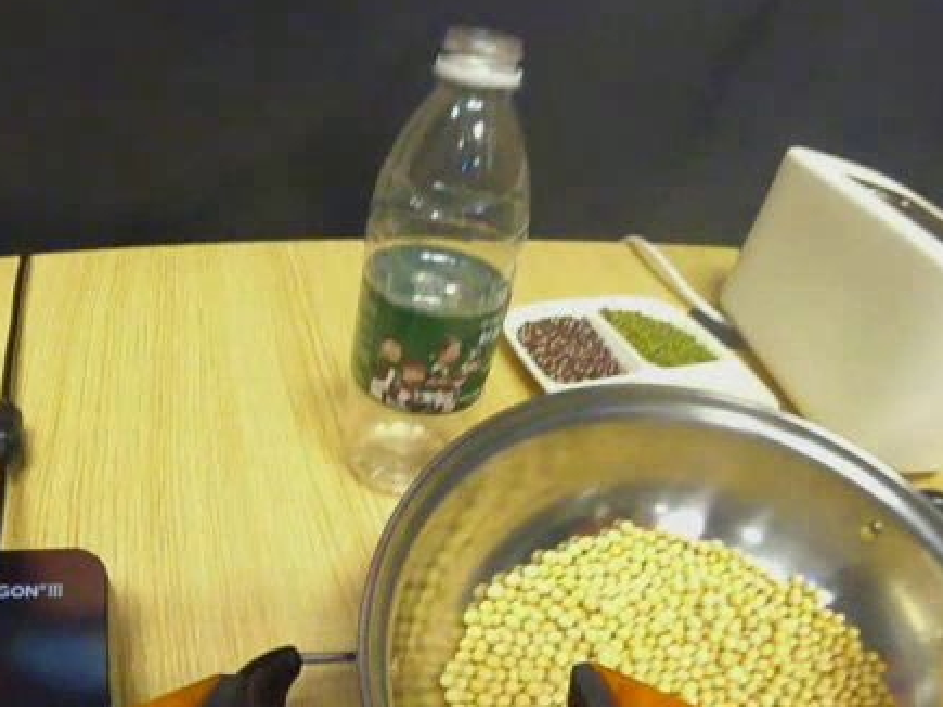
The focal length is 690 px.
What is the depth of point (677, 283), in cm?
53.1
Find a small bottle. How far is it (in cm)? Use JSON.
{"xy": [445, 233], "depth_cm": 24.7}
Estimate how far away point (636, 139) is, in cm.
59.9
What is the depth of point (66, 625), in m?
0.20
